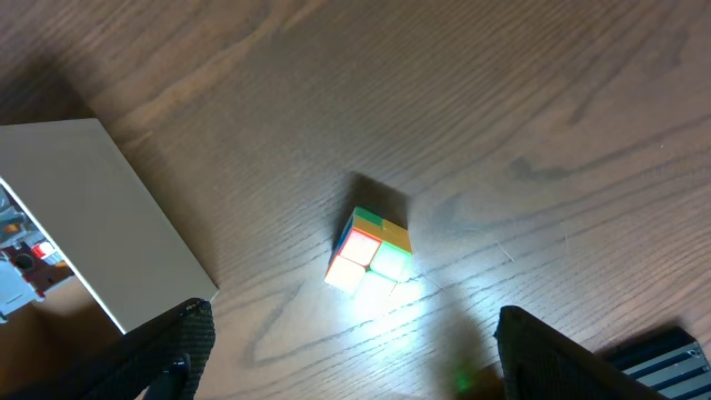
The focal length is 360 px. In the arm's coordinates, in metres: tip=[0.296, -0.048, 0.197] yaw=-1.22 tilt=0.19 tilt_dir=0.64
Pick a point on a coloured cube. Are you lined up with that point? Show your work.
Coloured cube: at (373, 248)
Going straight down, the gripper lands at: (368, 179)
Error right in the picture ≈ 0.006 m
Error up in the picture ≈ -0.043 m
Picture right, in the arm's axes = (cos(yaw), sin(yaw)) = (cos(-1.22), sin(-1.22)) = (0.344, -0.939)
Picture up, in the arm's axes = (-sin(yaw), cos(yaw)) = (0.939, 0.344)
Move = error right · picture right + error up · picture up = 0.006 · (0.344, -0.939) + (-0.043) · (0.939, 0.344) = (-0.038, -0.020) m
Target = tip + move = (0.296, -0.048) + (-0.038, -0.020) = (0.258, -0.068) m
Length of the move = √((-0.038)² + (-0.020)²) = 0.043 m
Lined up (within 0.02 m)? 0.043 ≥ 0.02, so no
